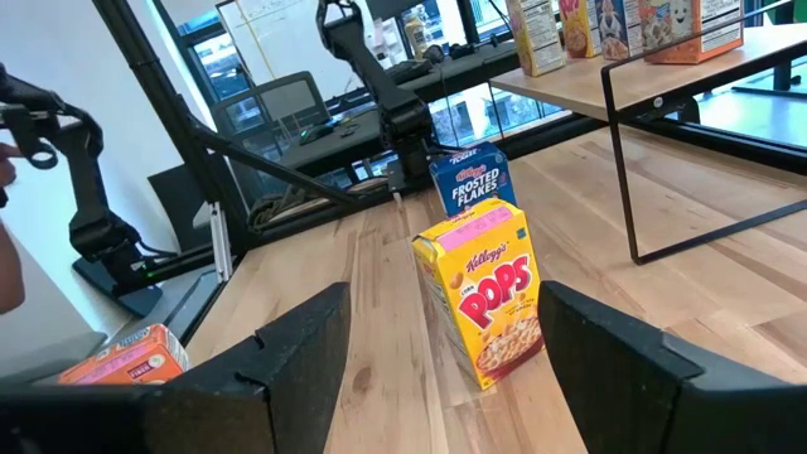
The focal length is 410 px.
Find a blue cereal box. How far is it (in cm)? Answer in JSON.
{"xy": [469, 174], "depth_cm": 41.7}
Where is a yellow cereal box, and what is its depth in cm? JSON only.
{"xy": [474, 256], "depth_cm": 27.2}
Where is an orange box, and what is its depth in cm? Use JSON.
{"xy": [144, 360], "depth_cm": 27.8}
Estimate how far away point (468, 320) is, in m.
0.283
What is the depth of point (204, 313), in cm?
60.4
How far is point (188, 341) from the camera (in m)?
0.540
